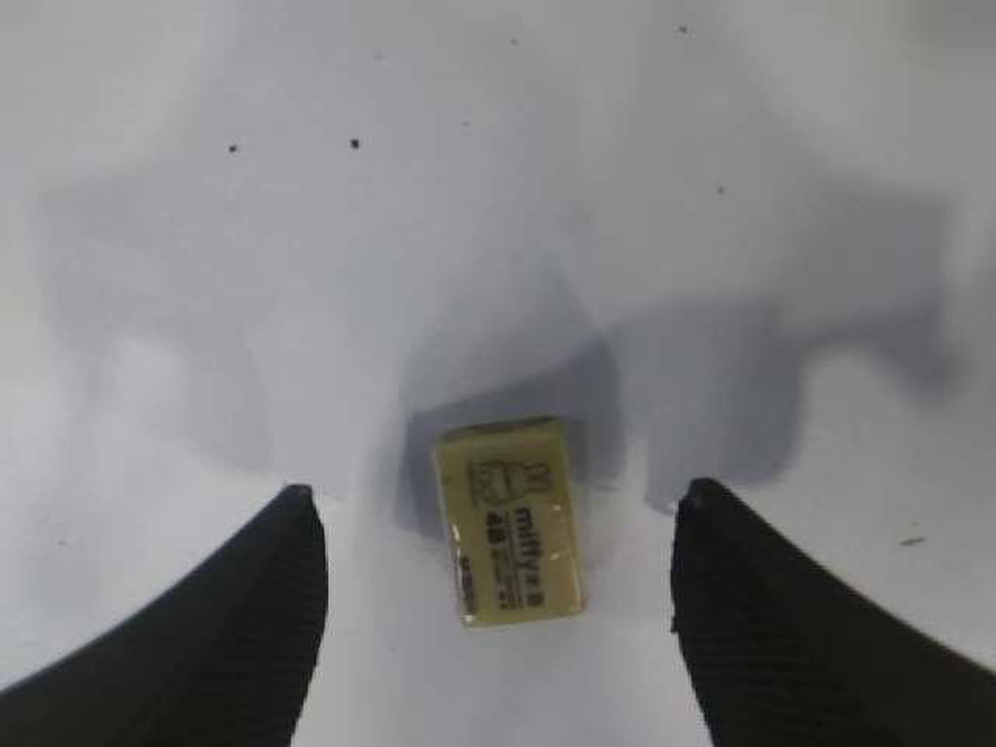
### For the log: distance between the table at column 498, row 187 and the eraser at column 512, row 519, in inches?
2.1 in.

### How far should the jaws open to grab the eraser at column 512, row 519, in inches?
0.8 in.

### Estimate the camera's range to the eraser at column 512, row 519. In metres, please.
0.124 m.

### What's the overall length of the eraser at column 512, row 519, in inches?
1.3 in.

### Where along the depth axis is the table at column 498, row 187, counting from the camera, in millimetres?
127 mm.

